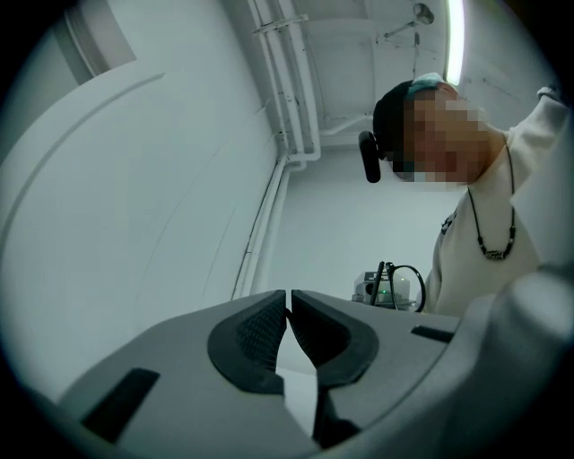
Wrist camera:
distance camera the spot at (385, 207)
119.2 cm.
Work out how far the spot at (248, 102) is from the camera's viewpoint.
86.0 cm.
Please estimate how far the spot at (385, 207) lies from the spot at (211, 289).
158.9 cm.
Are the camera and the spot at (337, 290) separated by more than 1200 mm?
No.
